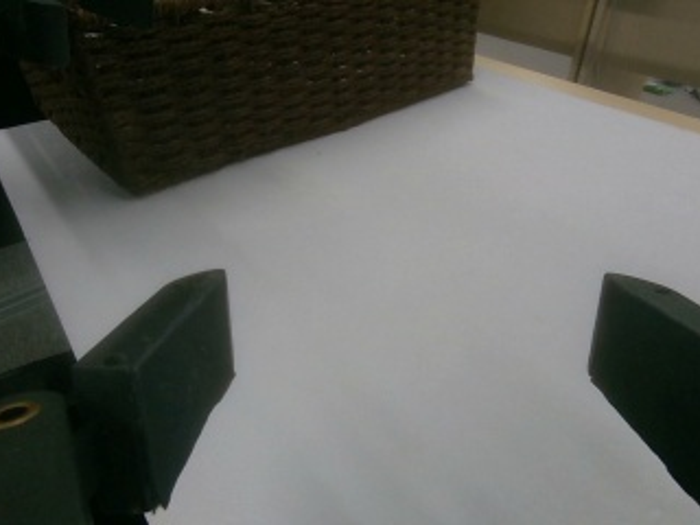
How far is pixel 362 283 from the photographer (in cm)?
27.1

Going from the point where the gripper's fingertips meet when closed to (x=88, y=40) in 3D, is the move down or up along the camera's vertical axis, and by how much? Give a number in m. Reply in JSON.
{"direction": "up", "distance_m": 0.139}

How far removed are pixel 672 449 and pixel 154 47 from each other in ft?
1.119

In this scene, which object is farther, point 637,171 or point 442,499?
point 637,171

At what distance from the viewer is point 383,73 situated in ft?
1.420

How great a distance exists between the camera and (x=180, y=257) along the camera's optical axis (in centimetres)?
29.5

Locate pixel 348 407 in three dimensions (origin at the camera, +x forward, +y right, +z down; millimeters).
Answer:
(207, 0, 63)

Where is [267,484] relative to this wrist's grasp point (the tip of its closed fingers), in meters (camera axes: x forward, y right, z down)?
(0.071, -0.044, 0.078)

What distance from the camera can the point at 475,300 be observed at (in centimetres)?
25.7

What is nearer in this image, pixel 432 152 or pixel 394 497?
pixel 394 497

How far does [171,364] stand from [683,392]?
80 mm

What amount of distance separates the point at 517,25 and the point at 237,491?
6.335ft

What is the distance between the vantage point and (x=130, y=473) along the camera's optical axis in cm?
6.9

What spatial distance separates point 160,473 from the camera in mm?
71

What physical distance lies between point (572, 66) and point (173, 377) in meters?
1.897

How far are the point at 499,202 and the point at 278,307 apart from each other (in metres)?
0.176

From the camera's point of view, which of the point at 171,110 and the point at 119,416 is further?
the point at 171,110

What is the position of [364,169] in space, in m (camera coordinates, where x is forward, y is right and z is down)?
(0.374, 0.012, -0.073)

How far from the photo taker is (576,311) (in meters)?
0.248

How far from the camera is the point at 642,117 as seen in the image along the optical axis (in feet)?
1.595

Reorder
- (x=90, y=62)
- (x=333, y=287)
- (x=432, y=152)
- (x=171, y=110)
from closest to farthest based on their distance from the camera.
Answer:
1. (x=333, y=287)
2. (x=90, y=62)
3. (x=171, y=110)
4. (x=432, y=152)

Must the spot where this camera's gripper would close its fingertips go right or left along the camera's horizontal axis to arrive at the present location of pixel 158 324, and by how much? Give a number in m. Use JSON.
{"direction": "left", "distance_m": 0.043}

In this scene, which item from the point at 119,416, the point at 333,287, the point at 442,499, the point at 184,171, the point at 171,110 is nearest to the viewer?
the point at 119,416

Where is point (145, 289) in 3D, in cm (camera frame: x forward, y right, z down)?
(27.2, -11.5, 1.5)

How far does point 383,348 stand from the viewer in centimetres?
23.3

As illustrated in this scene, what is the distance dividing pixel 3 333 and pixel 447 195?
4.121 ft

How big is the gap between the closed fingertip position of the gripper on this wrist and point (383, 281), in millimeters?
160
